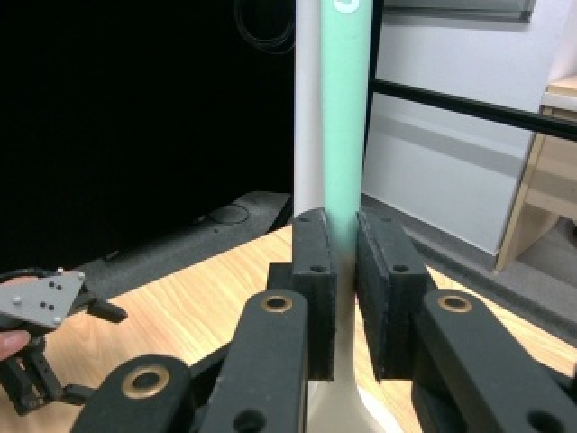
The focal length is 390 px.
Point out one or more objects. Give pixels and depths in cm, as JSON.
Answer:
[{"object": "teal handle", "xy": [345, 109], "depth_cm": 8.6}]

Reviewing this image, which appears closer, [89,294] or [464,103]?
[89,294]

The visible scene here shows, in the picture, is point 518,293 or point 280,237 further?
point 518,293

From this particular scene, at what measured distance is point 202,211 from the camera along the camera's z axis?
1821mm

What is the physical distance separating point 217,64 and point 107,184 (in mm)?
628

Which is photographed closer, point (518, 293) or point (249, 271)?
point (249, 271)

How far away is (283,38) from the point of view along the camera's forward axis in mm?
1723

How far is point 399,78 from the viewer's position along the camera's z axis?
1.612m

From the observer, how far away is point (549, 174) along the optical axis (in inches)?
50.72

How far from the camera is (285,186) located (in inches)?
82.63

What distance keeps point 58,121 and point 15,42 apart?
0.242 meters

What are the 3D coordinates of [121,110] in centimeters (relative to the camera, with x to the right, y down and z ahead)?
(-58.1, -36.9, 139.6)

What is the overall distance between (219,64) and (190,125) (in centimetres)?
26.9

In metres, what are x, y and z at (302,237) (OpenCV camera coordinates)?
(0.003, 0.005, 0.089)

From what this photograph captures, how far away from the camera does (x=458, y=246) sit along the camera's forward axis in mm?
1629

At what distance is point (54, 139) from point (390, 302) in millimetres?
1466

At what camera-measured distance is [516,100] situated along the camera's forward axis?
126.2 centimetres

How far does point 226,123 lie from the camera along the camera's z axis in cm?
171.0
